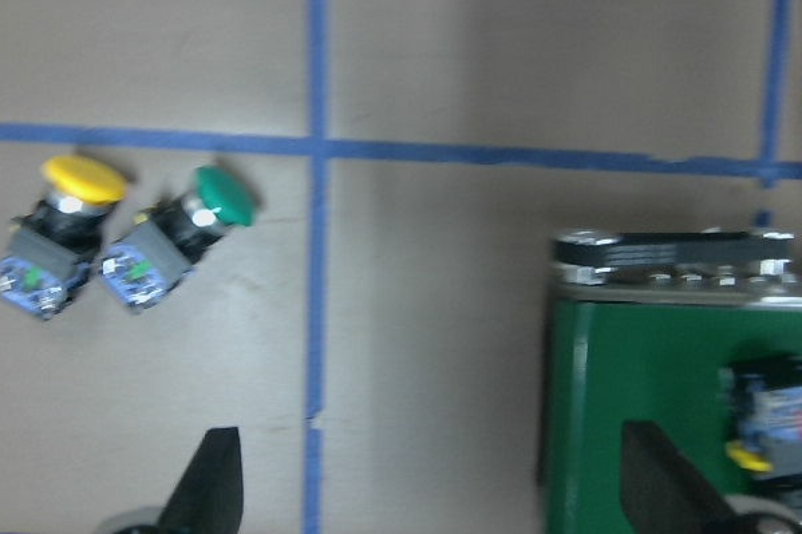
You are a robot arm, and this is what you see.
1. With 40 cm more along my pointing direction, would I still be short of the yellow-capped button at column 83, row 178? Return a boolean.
false
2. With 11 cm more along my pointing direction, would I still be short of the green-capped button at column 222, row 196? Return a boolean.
true
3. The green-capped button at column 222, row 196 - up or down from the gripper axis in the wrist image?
Up, toward the green-capped button at column 222, row 196.
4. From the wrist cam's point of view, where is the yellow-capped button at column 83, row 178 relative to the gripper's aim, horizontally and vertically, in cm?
Shift it 16.6 cm left and 5.9 cm up.
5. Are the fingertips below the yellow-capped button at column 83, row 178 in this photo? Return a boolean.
True.
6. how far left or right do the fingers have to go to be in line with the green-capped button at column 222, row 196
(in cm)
From here, 9.3 cm left.
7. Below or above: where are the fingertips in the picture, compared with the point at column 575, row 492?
The fingertips appear above the point at column 575, row 492 in the picture.
